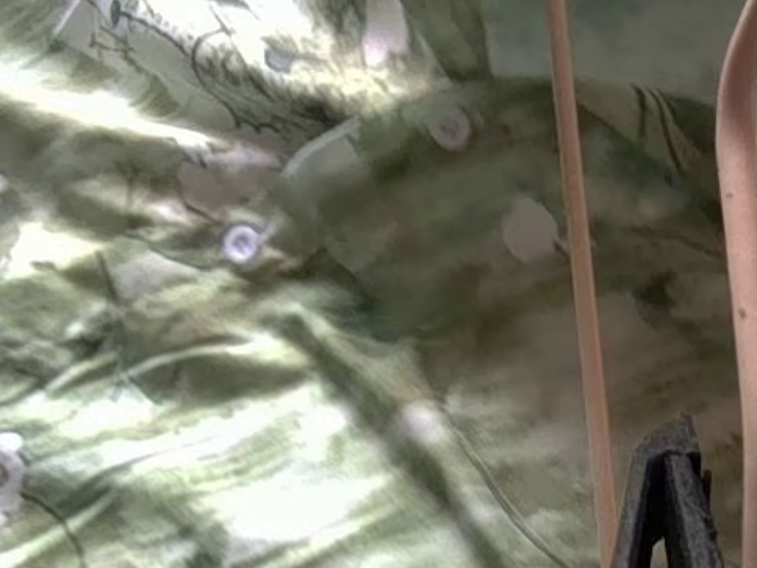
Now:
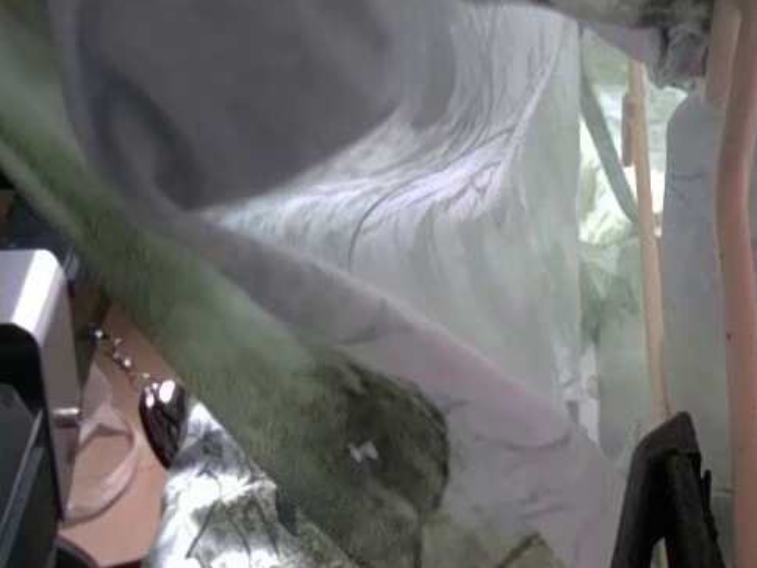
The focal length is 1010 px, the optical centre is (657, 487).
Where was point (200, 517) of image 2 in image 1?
out of view
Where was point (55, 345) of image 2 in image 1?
out of view
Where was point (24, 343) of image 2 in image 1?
out of view
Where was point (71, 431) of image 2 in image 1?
out of view
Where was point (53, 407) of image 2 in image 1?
out of view
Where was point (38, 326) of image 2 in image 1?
out of view
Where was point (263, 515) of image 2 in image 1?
out of view
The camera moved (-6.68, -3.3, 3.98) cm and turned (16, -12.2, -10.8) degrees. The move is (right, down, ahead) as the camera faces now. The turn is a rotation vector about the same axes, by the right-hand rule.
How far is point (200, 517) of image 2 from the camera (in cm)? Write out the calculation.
Match in image 1: out of view, so can't triangulate
Depth by eye ≈ 39.7 cm
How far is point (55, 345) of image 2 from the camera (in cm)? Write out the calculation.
Match in image 1: out of view, so can't triangulate
Depth by eye ≈ 49.1 cm
